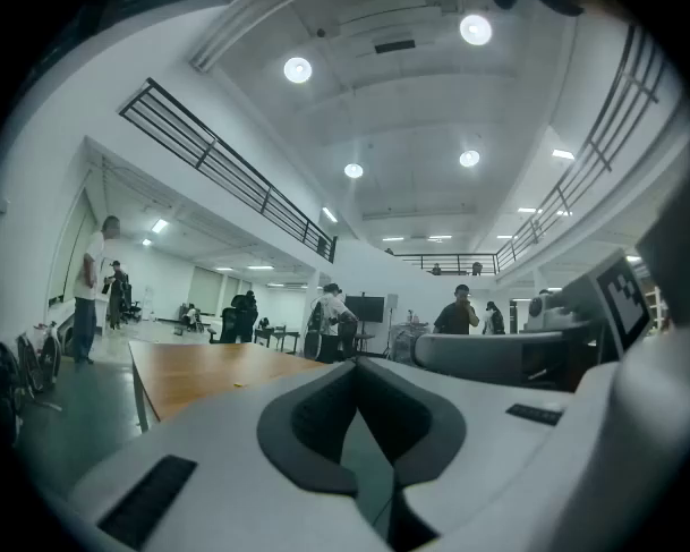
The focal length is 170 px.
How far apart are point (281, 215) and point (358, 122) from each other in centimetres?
308.3

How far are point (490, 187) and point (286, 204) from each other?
21.250 ft

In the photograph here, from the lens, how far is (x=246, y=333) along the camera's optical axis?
2.05 meters

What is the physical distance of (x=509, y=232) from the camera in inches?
232.81

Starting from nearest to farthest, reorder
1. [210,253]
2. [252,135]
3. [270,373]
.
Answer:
1. [270,373]
2. [252,135]
3. [210,253]

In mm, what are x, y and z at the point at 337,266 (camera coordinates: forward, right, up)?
(5397, -253, 289)

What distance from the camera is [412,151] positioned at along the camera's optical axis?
4017mm

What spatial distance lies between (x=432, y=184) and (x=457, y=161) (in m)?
1.18

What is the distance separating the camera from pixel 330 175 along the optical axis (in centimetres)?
519.3

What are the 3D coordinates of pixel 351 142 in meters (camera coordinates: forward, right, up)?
(4.050, 0.154, 3.726)

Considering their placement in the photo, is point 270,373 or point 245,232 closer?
point 270,373

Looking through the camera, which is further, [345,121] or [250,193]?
[345,121]

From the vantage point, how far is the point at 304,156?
4.07 metres

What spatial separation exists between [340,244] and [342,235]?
7.665 feet

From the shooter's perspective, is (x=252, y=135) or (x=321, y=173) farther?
(x=321, y=173)

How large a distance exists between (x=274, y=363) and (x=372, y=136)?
5.28 meters

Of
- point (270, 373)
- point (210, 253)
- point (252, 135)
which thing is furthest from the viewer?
point (210, 253)

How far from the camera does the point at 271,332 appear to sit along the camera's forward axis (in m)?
3.29

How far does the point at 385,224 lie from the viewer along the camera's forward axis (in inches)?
306.33

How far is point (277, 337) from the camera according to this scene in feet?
11.15

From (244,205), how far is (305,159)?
2625 millimetres

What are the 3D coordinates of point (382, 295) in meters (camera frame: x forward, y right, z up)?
(4.553, 1.016, -0.526)

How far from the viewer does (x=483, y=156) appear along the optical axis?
3431mm
